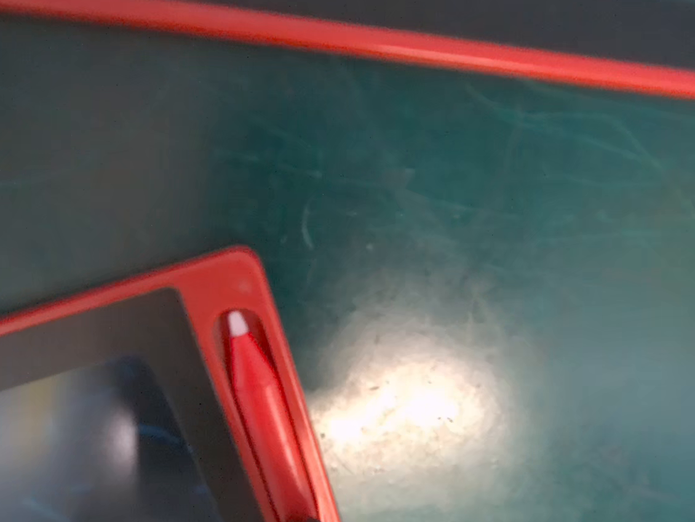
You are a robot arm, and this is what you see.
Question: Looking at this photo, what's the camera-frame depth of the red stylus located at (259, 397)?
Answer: It's 3.2 in away.

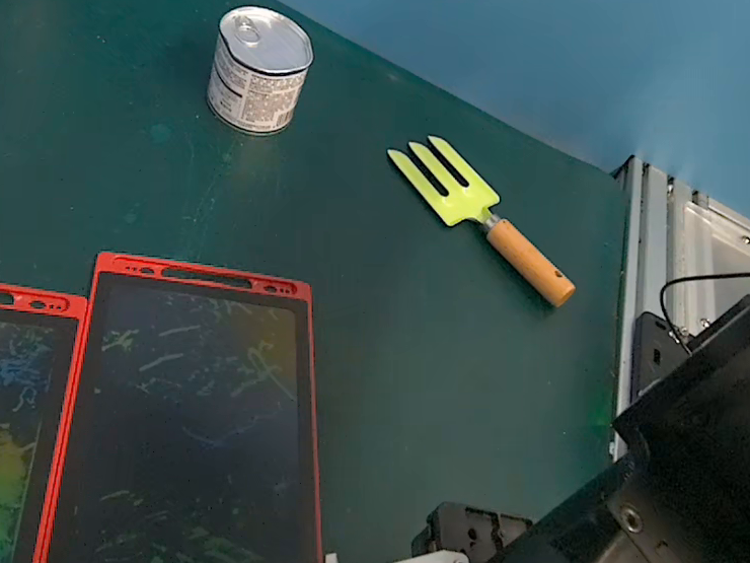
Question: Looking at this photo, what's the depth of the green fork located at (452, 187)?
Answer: It's 22.7 in away.

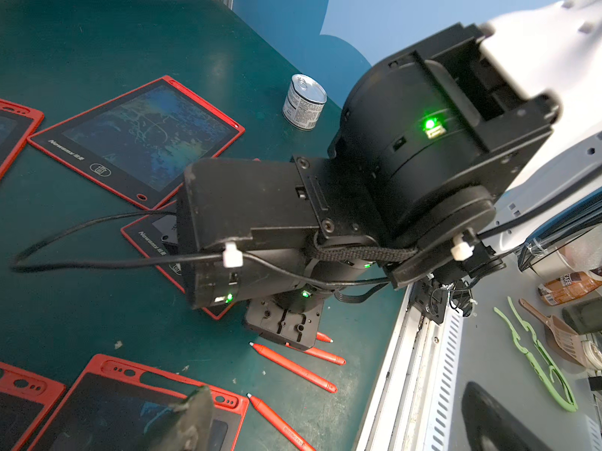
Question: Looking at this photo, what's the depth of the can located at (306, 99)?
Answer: It's 18.4 in away.

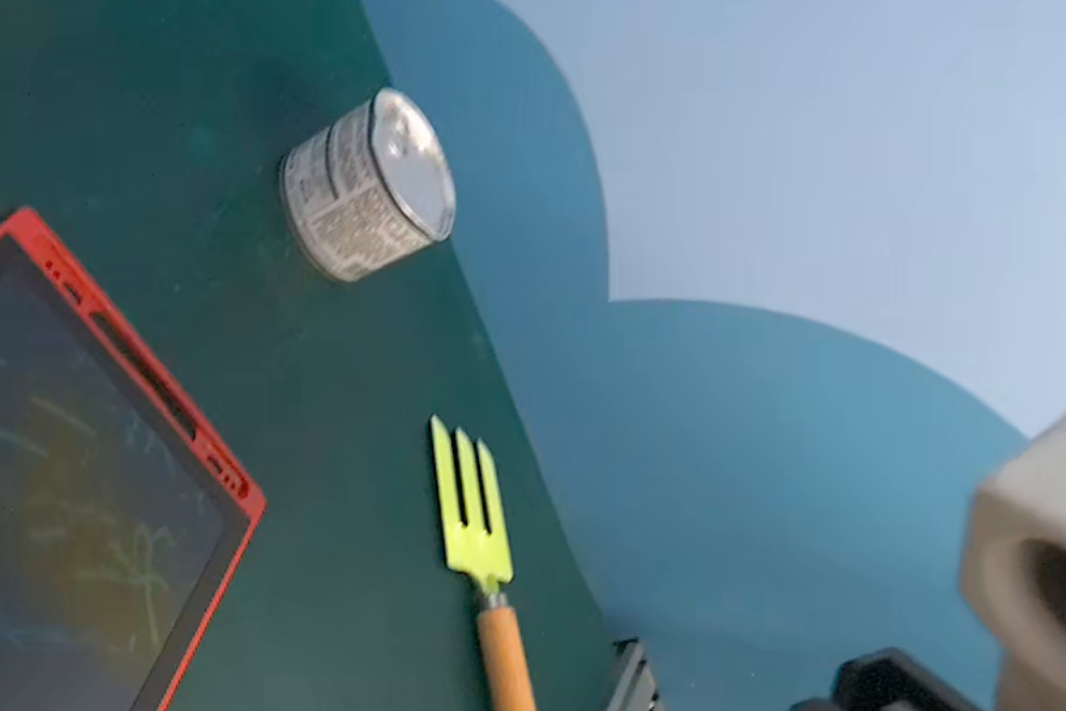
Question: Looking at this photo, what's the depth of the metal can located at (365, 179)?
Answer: It's 16.3 in away.

